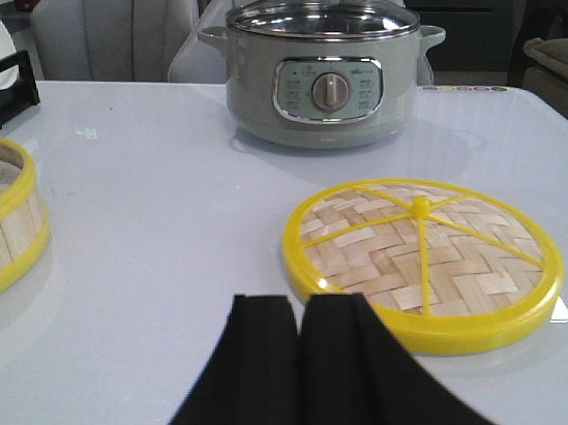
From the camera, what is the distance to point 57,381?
1.050 ft

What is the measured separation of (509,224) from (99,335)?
328 mm

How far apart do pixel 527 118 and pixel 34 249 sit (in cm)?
64.9

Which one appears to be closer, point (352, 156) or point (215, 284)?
point (215, 284)

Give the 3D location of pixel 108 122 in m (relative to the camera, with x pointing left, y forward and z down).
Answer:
(0.241, 0.702, -0.123)

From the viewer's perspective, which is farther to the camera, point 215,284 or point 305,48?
point 305,48

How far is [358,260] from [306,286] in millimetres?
43

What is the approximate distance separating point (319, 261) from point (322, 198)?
0.10 meters

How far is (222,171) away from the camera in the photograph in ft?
1.88

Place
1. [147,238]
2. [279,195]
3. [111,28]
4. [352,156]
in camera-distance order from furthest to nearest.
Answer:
[111,28] > [352,156] > [279,195] > [147,238]

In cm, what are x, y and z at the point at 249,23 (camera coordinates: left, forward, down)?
(3.9, 58.2, -21.8)

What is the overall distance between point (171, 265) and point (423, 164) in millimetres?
320

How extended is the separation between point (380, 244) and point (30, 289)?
0.27 metres

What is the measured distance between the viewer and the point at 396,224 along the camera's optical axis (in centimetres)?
40.2

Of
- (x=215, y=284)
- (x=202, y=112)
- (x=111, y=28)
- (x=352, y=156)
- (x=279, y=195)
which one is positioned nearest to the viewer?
(x=215, y=284)

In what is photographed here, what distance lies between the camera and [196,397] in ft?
0.27

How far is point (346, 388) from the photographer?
0.09 metres

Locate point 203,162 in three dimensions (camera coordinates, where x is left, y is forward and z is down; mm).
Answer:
(94, 593, -58)

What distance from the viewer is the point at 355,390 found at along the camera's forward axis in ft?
0.29

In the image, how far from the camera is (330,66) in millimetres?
534

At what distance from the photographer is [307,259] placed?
1.278 ft

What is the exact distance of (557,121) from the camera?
2.334 feet

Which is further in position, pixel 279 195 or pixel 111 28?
pixel 111 28
